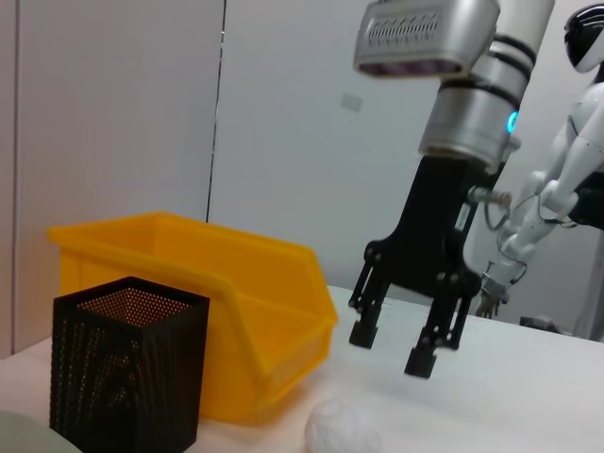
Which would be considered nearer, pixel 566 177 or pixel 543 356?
pixel 543 356

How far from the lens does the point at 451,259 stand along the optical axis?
0.461 meters

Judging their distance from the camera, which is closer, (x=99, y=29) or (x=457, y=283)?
(x=457, y=283)

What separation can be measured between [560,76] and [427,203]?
6.790 ft

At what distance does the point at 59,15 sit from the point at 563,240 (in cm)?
224.8

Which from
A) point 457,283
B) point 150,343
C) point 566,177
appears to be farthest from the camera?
point 566,177

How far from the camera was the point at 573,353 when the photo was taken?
0.671m

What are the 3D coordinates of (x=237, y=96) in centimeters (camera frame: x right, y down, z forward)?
(-8.4, -19.1, 83.0)

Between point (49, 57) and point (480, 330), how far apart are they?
0.555 metres

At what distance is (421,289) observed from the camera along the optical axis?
18.39 inches

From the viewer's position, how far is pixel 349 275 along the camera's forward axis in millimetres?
855

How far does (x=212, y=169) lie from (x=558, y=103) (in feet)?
6.106

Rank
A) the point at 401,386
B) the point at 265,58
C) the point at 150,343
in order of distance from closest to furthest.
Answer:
the point at 150,343 → the point at 401,386 → the point at 265,58

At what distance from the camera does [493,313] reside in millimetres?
2010

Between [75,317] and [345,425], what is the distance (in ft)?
0.627

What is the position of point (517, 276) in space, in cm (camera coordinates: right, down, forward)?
(70.0, 15.2, 182.7)

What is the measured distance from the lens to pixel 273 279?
0.534m

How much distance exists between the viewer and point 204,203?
85.9 cm

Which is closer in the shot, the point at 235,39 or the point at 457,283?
the point at 457,283

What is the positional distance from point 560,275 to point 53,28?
228.7cm

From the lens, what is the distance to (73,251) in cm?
47.2

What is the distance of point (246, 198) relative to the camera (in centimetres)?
85.7

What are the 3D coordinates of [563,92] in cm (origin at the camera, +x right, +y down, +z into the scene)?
(103.9, -53.2, 225.1)
